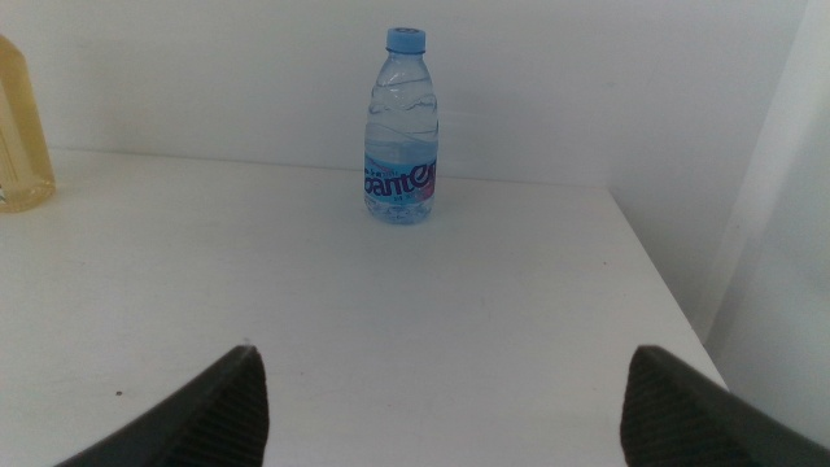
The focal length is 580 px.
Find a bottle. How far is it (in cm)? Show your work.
Position in the image: (402, 122)
Endpoints: (401, 27), (401, 223)
Size in the image = 223 - 27 = 196 px
Real size ≈ 16.8 cm
Depth = focal length · real size / size in the image = 580 · 16.8 / 196 = 49.7 cm
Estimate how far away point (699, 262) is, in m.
0.700
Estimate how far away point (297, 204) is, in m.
0.564
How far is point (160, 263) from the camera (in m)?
0.453
